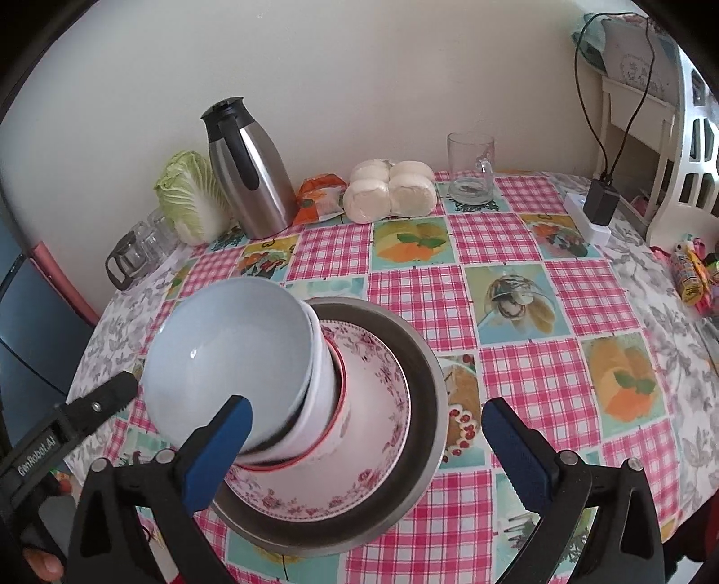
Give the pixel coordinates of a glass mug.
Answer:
(470, 168)

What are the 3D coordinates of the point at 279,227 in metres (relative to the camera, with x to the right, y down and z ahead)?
(-0.158, -0.167, 0.482)

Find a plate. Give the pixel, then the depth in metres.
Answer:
(369, 454), 0.194 metres

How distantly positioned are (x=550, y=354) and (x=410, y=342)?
0.532ft

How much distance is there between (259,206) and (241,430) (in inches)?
17.56

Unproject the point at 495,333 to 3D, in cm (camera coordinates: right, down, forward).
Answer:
(14.2, 1.8, 27.5)

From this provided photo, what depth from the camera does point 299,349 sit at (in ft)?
0.47

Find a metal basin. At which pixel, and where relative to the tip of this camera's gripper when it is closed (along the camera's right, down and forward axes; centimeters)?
(427, 386), offset (4.6, 1.5, 6.7)

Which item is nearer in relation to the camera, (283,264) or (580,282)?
(580,282)

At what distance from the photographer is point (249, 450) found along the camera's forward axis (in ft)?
0.39

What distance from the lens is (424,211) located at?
0.41 metres

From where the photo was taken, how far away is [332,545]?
0.13 m

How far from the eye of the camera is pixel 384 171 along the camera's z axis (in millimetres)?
417

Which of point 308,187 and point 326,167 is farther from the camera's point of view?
point 326,167

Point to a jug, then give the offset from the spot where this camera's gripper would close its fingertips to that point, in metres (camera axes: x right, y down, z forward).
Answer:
[247,170], offset (-0.175, -0.253, 0.214)

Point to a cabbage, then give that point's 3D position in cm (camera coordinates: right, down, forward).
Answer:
(191, 197), at (-33.6, -23.1, 42.5)

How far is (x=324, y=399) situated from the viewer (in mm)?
145

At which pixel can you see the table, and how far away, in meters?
(516, 251), 0.335 meters

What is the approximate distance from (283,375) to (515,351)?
9.09 inches

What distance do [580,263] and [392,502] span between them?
15.07 inches

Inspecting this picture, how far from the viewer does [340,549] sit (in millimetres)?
130

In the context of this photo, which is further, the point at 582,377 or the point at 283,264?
the point at 283,264

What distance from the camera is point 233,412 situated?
0.292ft
